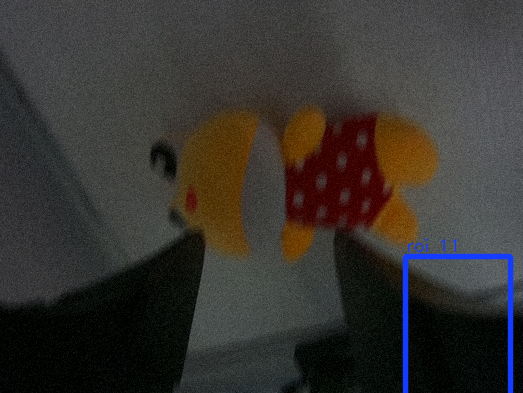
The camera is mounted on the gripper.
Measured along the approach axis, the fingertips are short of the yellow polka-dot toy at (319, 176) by 6.7 centimetres.
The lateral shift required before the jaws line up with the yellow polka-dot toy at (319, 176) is 3.4 centimetres right.
